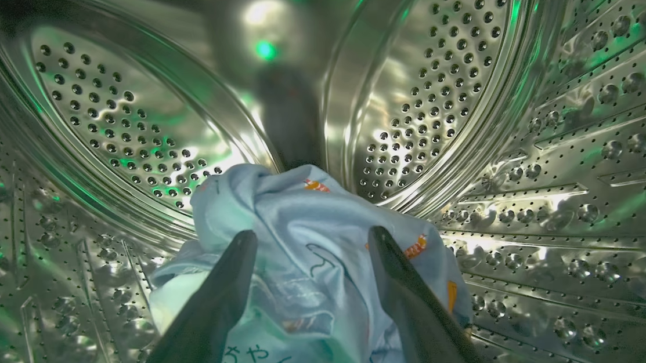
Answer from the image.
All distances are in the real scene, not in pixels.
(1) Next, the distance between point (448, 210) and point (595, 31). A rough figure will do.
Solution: approx. 8 inches
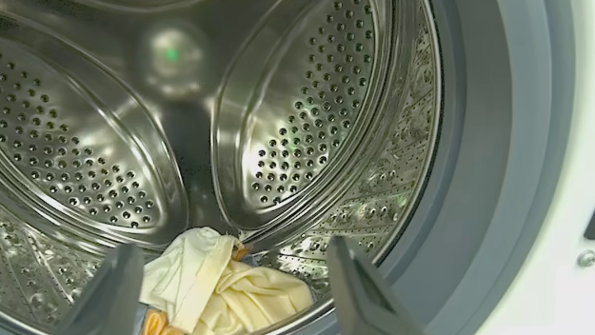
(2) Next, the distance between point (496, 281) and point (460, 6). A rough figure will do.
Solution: approx. 5 inches
